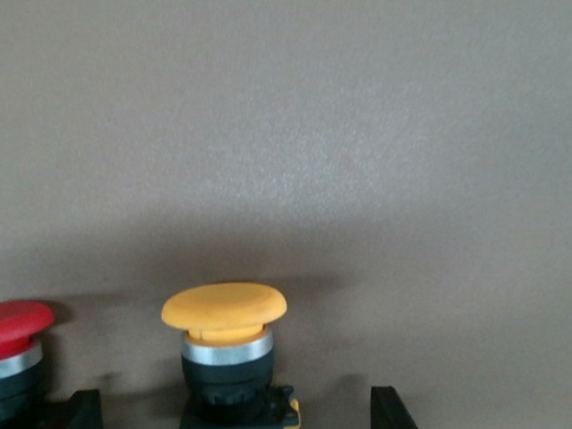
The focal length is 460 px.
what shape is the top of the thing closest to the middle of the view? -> it's a wide, rounded disc, a bit like a mushroom cap.
Could you estimate how far point (325,193) is from the camera? Write numbers in words. -> one hundred sixty-six millimetres
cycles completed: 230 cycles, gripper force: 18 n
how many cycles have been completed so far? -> 230 cycles have been completed.
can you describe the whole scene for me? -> most of the view is a plain grey surface with a soft sheen and some shadows. along the bottom there's a yellow-topped push button with a silver ring and black base, and a similar red one is cut off at the left edge. a couple of dark pieces also poke in from the bottom edge.
Distance from camera to the yellow cap at (225,311): does it exceed 300 millimetres? (yes/no) -> no
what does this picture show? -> it shows a yellow mushroom-style push button and part of a red one against a plain grey surface.
